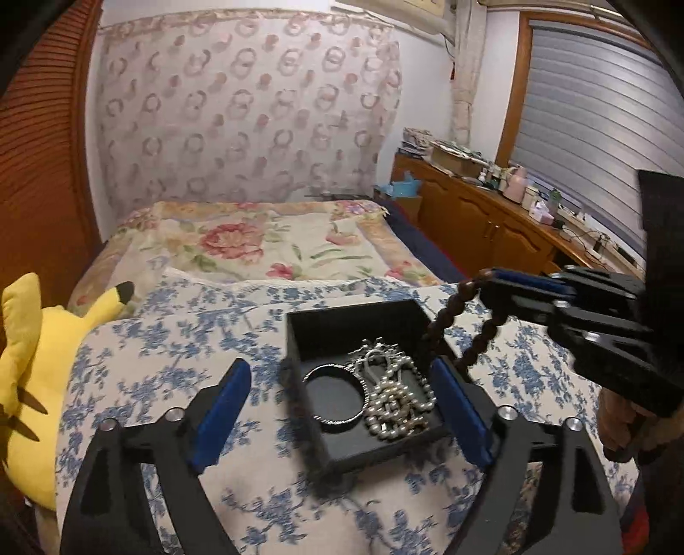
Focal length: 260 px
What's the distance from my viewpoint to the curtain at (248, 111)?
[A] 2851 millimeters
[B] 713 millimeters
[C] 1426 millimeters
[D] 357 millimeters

[C]

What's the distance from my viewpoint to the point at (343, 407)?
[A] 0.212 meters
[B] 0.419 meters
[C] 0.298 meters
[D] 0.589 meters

[A]

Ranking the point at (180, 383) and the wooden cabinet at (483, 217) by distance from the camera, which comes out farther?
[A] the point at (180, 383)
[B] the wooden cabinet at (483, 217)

[B]

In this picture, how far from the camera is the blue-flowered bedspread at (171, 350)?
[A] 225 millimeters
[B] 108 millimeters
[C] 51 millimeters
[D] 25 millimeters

[A]

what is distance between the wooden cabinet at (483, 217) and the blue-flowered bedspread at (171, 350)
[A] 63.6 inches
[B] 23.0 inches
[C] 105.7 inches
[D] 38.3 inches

[A]

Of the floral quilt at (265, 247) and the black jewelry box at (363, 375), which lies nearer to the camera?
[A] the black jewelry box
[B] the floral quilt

[A]

